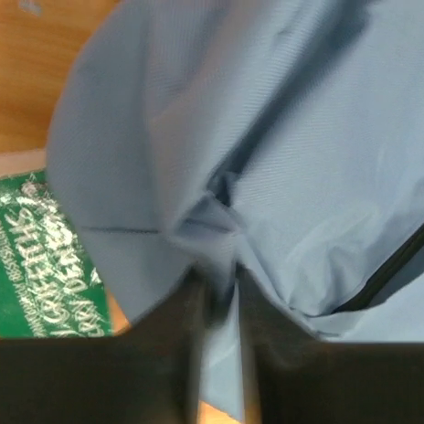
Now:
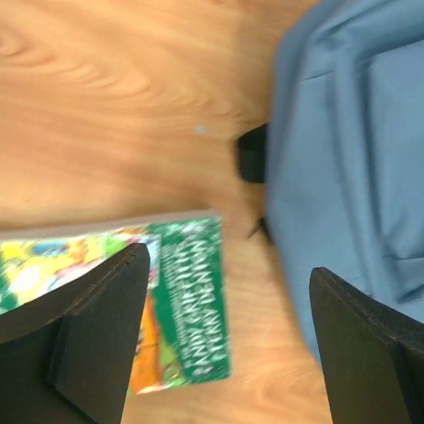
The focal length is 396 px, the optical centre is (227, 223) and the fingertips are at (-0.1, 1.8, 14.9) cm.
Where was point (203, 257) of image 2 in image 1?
[60, 228]
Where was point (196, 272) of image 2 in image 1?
[53, 252]
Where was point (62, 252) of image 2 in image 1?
out of view
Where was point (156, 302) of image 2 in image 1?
out of view
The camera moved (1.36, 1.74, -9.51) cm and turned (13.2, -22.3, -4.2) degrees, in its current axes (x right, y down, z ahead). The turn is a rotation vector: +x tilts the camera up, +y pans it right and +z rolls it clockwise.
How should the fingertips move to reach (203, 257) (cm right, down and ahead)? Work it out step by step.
In image 1: (60, 228)
Lens distortion: small
Without the rotation = (60, 228) rotated by (-13.2, 22.3, 4.2) degrees = (218, 312)
Disparity in y = 312 - 257 = 55 px
Pixels from centre = 312 - 223 = 89 px
Depth = (focal length * move down - pixels from centre * move ahead) / disparity = (396 * 1.74 - 89 * (-9.51)) / 55 = (689.04 - (-846.39)) / 55 = 1535.43 / 55 = 27.9 cm
Right of the camera = (x - centre x) * depth / focal length = (203 - 227) * 27.9 / 396 = -1.7 cm
Down from the camera = (y - centre y) * depth / focal length = (257 - 223) * 27.9 / 396 = 2.4 cm
Offset = (right, down, depth) - fingertips = (-1.7, 2.4, 27.9) - (-0.1, 1.8, 14.9) = (-1.6, 0.6, 13.0) cm
Between the fingers? no
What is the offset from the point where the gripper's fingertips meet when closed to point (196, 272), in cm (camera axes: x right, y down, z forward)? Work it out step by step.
In image 1: (53, 252)
Lens distortion: small
Without the rotation = (53, 252) rotated by (-13.2, 22.3, 4.2) degrees = (210, 334)
Disparity in y = 334 - 272 = 62 px
Pixels from centre = 334 - 223 = 111 px
Depth = (focal length * move down - pixels from centre * move ahead) / disparity = (396 * 1.74 - 111 * (-9.51)) / 62 = (689.04 - (-1055.61)) / 62 = 1744.65 / 62 = 28.1 cm
Right of the camera = (x - centre x) * depth / focal length = (196 - 227) * 28.1 / 396 = -2.2 cm
Down from the camera = (y - centre y) * depth / focal length = (272 - 223) * 28.1 / 396 = 3.5 cm
Offset = (right, down, depth) - fingertips = (-2.2, 3.5, 28.1) - (-0.1, 1.8, 14.9) = (-2.1, 1.7, 13.2) cm
Between the fingers? no
